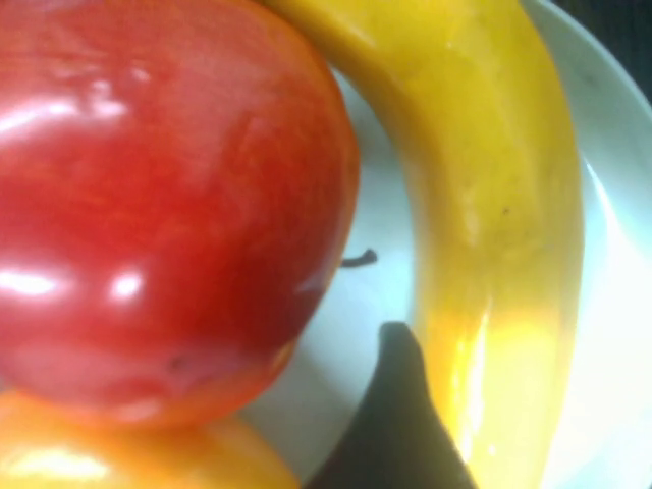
- From the camera, how far is pixel <419, 460> in centimetres? A rough figure will do. Spell it out.
- Seven centimetres
- Is pixel <649, 380> farther from the camera than pixel <106, 149>, or is it the other way around?
- Pixel <649, 380>
- What's farther from the viewpoint: pixel <494, 473> or pixel <582, 345>?
- Pixel <582, 345>
- From the camera's point of view, is pixel <102, 170> more than 20 centimetres away? Return a boolean.
- False
- How far back from the lens is pixel <565, 444> in centimetres? A rough figure will do. Spell it out.
- Sixteen centimetres
- Straight-line distance, pixel <649, 380> to pixel <565, 444> in centimetres? A rough figure will do. Spell it out.
- Three centimetres
